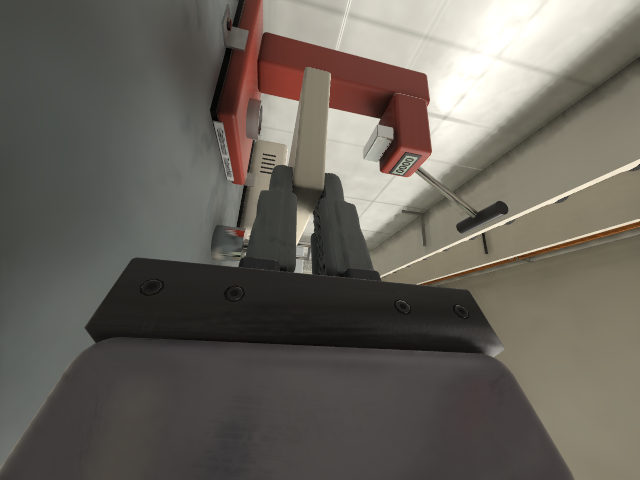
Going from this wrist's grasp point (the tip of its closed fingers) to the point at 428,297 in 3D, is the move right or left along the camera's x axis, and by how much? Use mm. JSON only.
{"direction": "right", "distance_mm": 41}

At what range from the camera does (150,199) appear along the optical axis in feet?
0.495

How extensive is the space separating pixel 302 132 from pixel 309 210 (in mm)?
43

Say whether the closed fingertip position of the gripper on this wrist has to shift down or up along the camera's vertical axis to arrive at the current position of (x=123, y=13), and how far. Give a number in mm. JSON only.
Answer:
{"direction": "up", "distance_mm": 67}

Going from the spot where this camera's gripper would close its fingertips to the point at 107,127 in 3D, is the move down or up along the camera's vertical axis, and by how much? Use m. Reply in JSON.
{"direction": "up", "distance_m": 0.018}

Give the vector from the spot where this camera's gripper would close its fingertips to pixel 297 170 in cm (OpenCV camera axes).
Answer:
(-0.2, -0.6, -2.2)

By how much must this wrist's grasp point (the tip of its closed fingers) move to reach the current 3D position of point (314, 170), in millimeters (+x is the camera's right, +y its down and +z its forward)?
(7, -7, -20)

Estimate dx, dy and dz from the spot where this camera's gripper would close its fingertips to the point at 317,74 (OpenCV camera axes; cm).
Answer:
(0.8, -6.8, -0.1)

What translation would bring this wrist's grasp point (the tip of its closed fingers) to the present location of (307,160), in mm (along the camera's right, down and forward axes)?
(3, -12, -19)

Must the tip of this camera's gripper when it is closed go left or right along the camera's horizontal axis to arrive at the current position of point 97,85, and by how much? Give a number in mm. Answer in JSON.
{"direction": "left", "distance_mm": 77}

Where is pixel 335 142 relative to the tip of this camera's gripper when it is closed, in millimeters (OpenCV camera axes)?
(54, -253, 587)

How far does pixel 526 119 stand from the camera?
62.5 cm

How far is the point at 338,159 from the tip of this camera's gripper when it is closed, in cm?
70.0

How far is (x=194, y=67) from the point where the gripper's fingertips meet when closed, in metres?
0.138

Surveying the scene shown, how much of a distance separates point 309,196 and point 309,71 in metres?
0.076

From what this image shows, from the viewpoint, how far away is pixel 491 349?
64 millimetres

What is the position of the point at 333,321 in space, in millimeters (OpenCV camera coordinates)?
(3, 19, 60)

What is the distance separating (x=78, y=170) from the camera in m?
0.095

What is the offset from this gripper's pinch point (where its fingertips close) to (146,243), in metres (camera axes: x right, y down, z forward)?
(-0.094, 0.031, 0.002)
